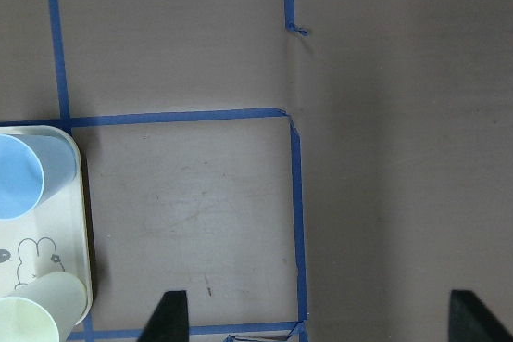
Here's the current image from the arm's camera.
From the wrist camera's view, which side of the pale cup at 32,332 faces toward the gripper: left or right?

Right.

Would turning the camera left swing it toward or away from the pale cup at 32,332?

Toward.

